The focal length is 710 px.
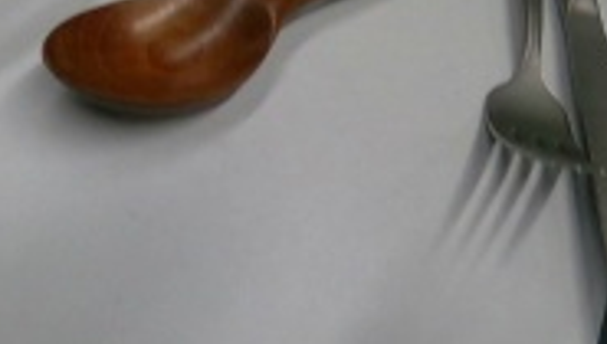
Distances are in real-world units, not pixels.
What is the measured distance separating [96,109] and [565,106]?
5.13 inches

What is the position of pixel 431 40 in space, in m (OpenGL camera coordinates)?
(0.037, 0.039, -0.223)

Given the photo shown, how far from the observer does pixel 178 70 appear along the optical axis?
0.18 metres

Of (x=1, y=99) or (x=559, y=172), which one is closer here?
(x=1, y=99)

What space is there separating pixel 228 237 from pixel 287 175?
0.03 metres

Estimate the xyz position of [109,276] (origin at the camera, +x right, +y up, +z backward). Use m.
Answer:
(-0.042, -0.023, -0.148)

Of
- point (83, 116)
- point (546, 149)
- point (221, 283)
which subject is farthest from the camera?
point (546, 149)

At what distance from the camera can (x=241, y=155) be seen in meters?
0.18

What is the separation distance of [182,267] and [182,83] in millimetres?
47

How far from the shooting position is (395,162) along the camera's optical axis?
0.19 meters

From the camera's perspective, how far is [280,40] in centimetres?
20.9

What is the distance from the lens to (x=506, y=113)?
0.674 ft

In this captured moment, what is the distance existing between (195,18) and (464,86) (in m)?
0.08

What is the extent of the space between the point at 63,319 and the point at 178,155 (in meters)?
0.05

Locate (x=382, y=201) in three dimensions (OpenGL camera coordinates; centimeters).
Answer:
(1.8, -0.7, -17.9)

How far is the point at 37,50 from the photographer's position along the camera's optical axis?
0.19 meters

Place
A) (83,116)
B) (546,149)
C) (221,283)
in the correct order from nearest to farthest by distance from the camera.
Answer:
(221,283) < (83,116) < (546,149)

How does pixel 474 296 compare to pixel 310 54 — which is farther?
pixel 310 54

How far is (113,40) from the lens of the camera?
0.18 metres

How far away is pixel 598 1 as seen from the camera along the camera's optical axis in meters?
0.26

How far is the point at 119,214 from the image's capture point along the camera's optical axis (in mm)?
159

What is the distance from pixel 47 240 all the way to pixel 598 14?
0.608 feet
